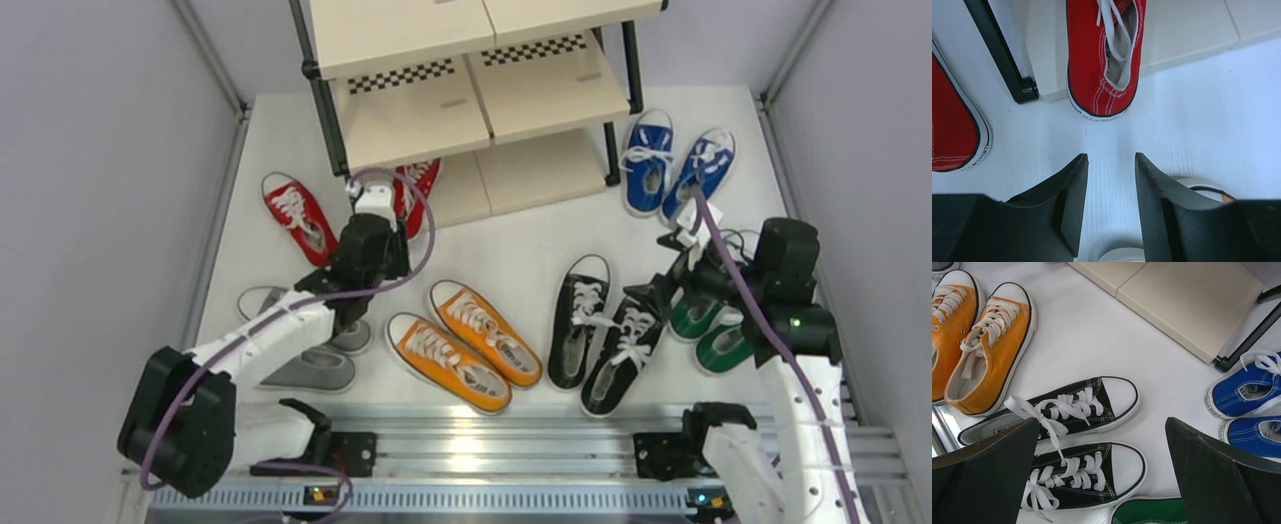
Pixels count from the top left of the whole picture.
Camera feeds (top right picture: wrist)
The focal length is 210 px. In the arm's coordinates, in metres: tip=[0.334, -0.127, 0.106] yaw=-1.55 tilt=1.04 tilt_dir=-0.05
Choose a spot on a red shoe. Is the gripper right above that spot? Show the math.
Red shoe: at (1103, 54)
Going straight down, the gripper lands at: (1103, 161)
Gap right in the picture ≈ -0.004 m
Gap up in the picture ≈ 0.079 m
Picture right, in the arm's axes = (cos(yaw), sin(yaw)) = (cos(-1.55), sin(-1.55)) = (0.021, -1.000)
Picture up, in the arm's axes = (-sin(yaw), cos(yaw)) = (1.000, 0.021)
Move = gap right × picture right + gap up × picture up = -0.004 × (0.021, -1.000) + 0.079 × (1.000, 0.021) = (0.079, 0.006) m
Target = tip + move = (0.334, -0.127) + (0.079, 0.006) = (0.413, -0.121) m
Length of the move = √(0.079² + 0.006²) = 0.079 m
Lined up (within 0.02 m)? 0.079 ≥ 0.02, so no
